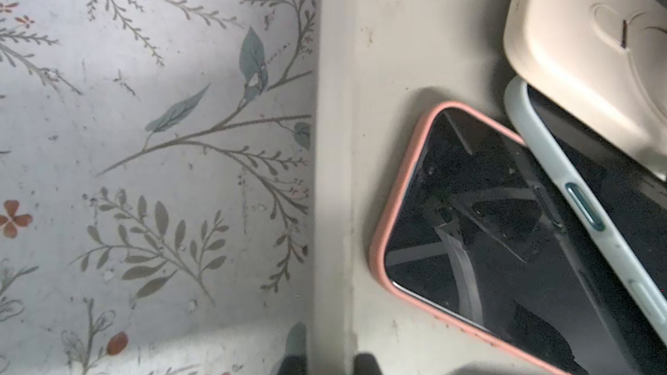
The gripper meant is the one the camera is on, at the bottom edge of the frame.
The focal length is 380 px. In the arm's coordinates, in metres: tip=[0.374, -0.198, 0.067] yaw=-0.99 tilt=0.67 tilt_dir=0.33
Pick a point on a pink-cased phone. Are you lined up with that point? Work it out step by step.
Pink-cased phone: at (382, 235)
Where the gripper would land if lowered vertically: (324, 373)
Gap right in the picture ≈ 0.028 m
Gap up in the picture ≈ 0.032 m
Picture right, in the arm's axes = (cos(yaw), sin(yaw)) = (cos(-0.99), sin(-0.99)) = (0.549, -0.836)
Picture up, in the arm's axes = (-sin(yaw), cos(yaw)) = (0.836, 0.549)
Move = gap right * picture right + gap up * picture up = 0.028 * (0.549, -0.836) + 0.032 * (0.836, 0.549) = (0.042, -0.006) m
Goal = tip + move = (0.374, -0.198) + (0.042, -0.006) = (0.416, -0.204) m
Distance to move = sqrt(0.042^2 + (-0.006)^2) = 0.042 m
Lined up (within 0.02 m)? 0.042 >= 0.02, so no
